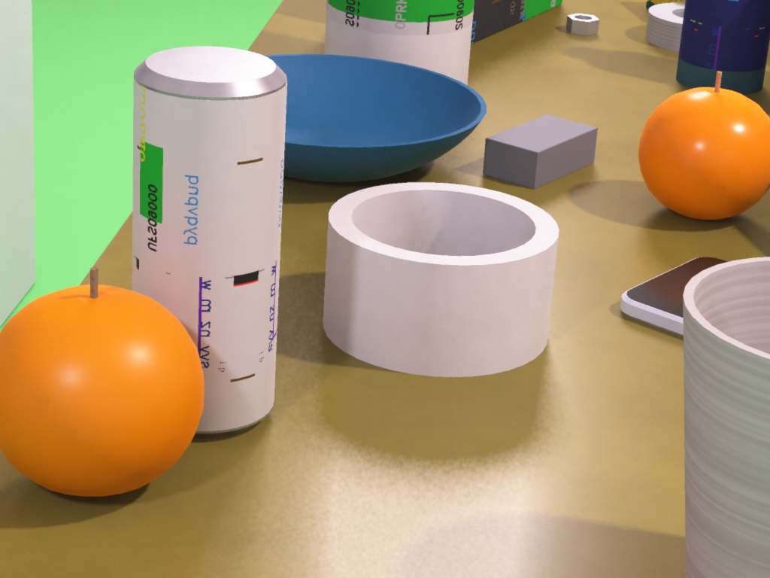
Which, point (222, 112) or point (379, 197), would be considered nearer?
point (222, 112)

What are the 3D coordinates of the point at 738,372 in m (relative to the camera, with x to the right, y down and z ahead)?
(0.101, 0.024, 0.513)

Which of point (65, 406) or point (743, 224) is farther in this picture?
point (743, 224)

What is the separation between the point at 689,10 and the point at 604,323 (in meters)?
0.396

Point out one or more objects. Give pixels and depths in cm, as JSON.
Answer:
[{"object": "block", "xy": [539, 151], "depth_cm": 92.2}, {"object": "bowl", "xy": [370, 117], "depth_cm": 99.6}]

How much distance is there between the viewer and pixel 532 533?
607 millimetres

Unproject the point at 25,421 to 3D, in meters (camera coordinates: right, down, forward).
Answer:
(-0.115, 0.043, 0.578)

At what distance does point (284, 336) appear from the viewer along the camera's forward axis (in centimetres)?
74.1

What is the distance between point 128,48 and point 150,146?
9.965ft

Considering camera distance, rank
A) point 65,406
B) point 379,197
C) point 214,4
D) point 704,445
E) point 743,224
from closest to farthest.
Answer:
point 704,445 → point 65,406 → point 379,197 → point 743,224 → point 214,4

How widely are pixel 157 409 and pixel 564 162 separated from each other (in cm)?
41.4

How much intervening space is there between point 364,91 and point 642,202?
18.0 centimetres

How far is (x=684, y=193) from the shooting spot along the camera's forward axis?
34.46 inches

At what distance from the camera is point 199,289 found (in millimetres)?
628

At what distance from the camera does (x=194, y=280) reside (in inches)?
24.66

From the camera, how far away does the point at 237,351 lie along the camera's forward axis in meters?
0.641

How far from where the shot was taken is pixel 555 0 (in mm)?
1288

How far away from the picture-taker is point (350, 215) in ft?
2.426
